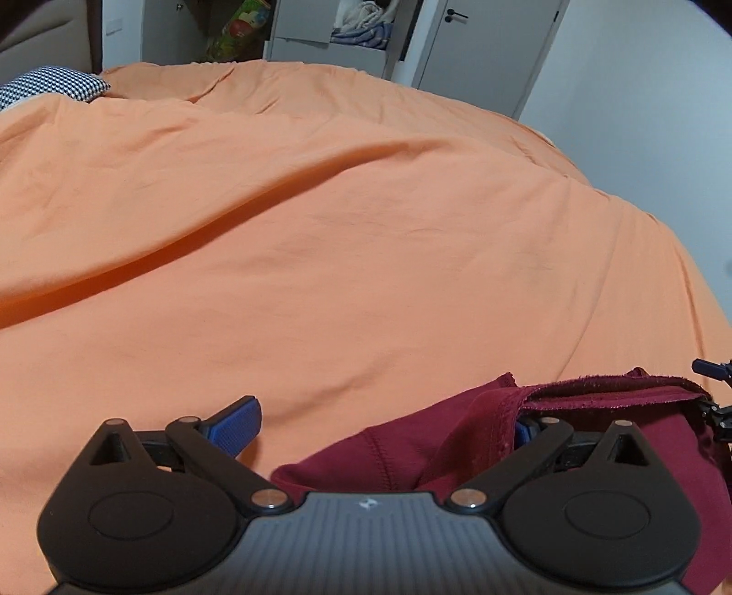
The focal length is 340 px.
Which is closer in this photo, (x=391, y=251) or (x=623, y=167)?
(x=391, y=251)

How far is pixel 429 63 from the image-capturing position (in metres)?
1.850

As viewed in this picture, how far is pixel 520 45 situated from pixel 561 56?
13.25 inches

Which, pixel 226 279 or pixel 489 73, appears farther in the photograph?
pixel 489 73

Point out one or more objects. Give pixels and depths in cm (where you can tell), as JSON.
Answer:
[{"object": "orange bed cover", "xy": [343, 229], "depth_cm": 27.1}, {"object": "dark red garment", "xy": [412, 444]}]

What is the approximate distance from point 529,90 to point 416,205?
2.556 m

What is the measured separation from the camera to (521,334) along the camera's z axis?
24.2 centimetres

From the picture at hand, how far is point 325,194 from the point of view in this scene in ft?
0.956

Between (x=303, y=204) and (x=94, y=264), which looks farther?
(x=303, y=204)

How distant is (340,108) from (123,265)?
0.808m

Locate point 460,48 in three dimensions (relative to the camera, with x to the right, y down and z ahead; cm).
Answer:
(63.2, -185.6, 173.5)

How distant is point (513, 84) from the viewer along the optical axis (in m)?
1.918

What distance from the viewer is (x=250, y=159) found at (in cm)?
27.7

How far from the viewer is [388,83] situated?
1049mm

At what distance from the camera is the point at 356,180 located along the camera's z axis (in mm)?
315

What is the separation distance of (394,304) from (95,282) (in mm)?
203

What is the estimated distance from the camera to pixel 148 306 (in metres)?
0.173

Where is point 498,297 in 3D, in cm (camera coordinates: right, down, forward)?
(10.7, -1.8, 26.6)
